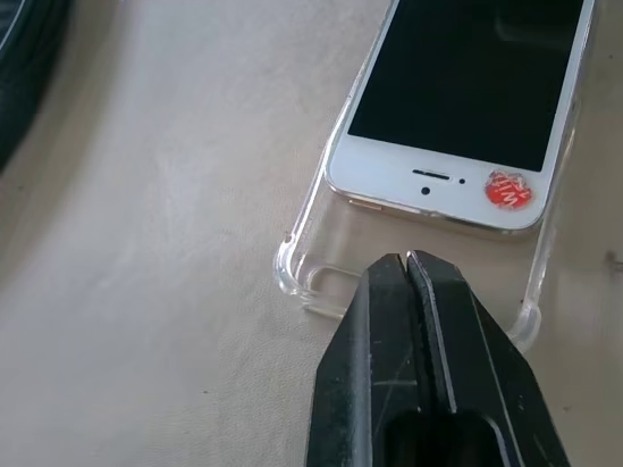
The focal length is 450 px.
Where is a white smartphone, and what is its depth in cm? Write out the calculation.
Location: (452, 132)
Edge pixels: (367, 63), (573, 105)
Size in the image = sqrt((573 - 367)^2 + (105 - 63)^2) = 210 px
Actual size: about 6.0 cm
Distance = focal length * actual size / size in the image = 450 * 6.0 / 210 = 12.9 cm
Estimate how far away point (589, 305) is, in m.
0.096
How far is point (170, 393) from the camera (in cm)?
10.7
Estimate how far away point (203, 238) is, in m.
0.125
